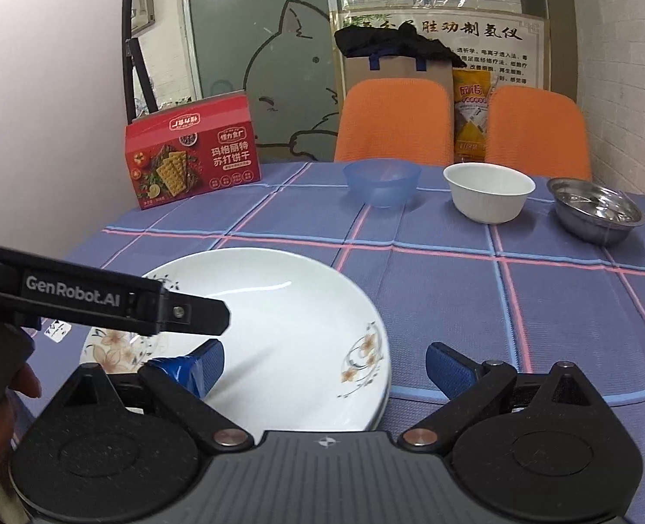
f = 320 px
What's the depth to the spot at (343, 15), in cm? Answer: 112.2
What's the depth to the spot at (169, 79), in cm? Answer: 159.2
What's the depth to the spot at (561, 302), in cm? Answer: 22.1
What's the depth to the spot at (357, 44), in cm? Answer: 103.8
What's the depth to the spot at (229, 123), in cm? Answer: 48.7
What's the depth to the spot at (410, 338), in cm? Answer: 21.8
